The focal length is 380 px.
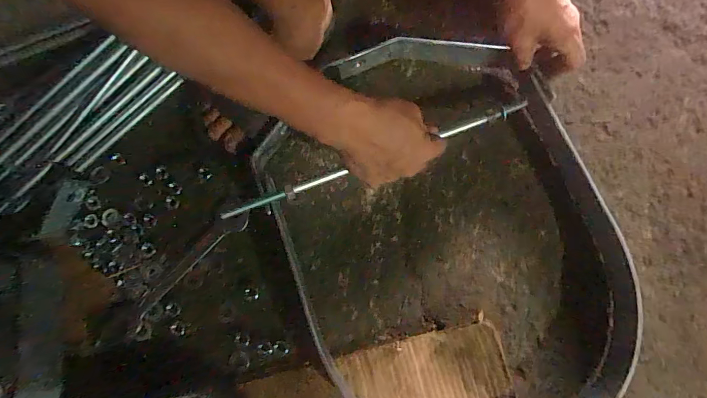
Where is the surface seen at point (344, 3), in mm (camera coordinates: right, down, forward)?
(-13, -292, 569)

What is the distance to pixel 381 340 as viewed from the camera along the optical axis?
18.56 inches

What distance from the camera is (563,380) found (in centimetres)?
46.1

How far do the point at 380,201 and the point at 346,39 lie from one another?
0.256 meters

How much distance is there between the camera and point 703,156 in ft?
1.666

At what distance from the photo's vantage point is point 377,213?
0.510m

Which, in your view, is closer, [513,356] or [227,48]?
[227,48]

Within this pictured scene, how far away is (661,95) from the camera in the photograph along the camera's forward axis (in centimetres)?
52.4

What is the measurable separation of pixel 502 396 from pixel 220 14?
0.504 m

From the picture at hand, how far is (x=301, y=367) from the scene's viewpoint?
472mm

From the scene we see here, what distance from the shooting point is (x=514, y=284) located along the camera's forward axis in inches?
19.09

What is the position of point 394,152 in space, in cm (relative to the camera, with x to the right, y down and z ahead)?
(4.4, -4.9, 40.0)

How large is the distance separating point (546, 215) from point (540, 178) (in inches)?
1.99

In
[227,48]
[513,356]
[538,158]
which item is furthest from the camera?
[538,158]

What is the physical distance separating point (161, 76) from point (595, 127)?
602 mm

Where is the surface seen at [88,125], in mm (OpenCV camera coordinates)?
(-354, -98, 509)

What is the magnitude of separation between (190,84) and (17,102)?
22.3 centimetres

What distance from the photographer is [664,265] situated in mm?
482

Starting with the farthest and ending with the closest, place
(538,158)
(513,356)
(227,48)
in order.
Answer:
(538,158)
(513,356)
(227,48)

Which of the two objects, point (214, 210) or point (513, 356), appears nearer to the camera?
point (513, 356)

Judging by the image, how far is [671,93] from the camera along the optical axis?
0.524m

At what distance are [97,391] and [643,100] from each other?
800mm

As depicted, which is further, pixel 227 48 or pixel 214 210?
pixel 214 210
